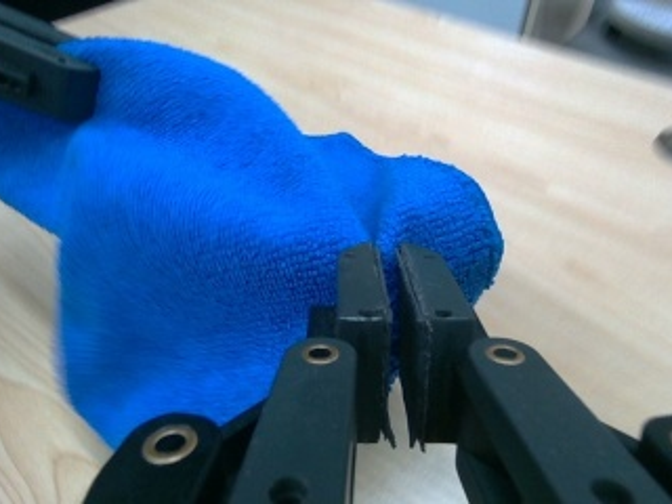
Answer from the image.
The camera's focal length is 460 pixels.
> How far away does the cloth at (208, 234) sit from the point where this was shot? (Unit: millimeters) Digits only.
108
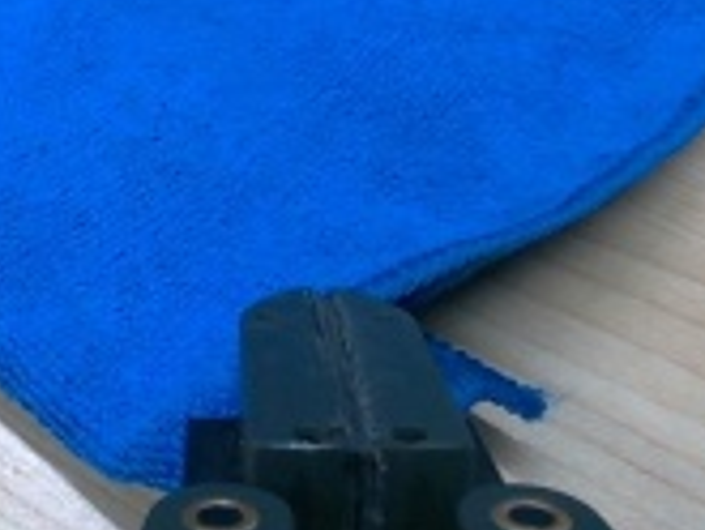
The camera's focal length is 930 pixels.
> How far away does the cloth at (190, 32) sit from the point where this was shot? (Unit: millimeters) Digits only.
187
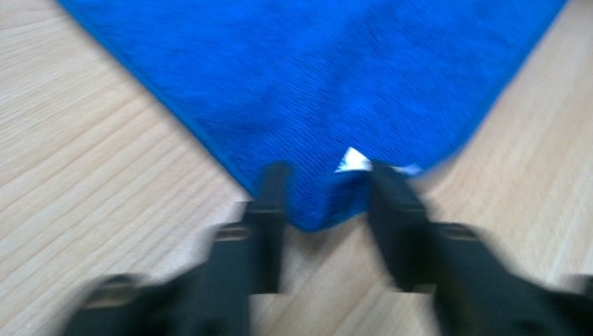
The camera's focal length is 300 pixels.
> How far away does the white tag at (354, 161) sit from the point where this was shot? (Unit: millimeters) Digits only.
134
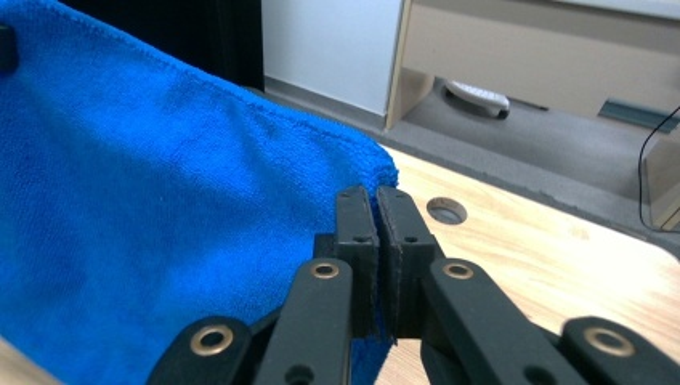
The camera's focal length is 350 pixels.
> How far away does the fabric at (161, 199) sit from the point where this was shot? (Unit: millimeters) Digits only.
175
